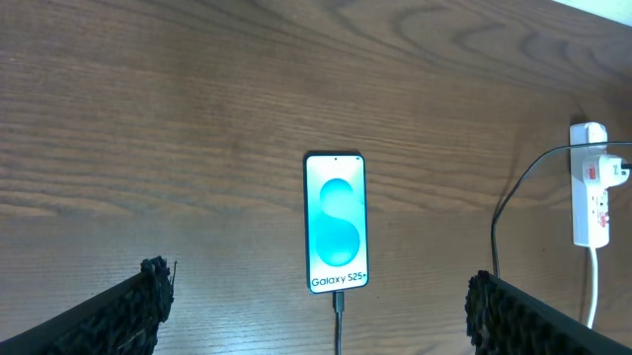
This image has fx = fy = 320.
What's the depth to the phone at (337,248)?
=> 37.1 cm
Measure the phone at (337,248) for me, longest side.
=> 16.0 cm
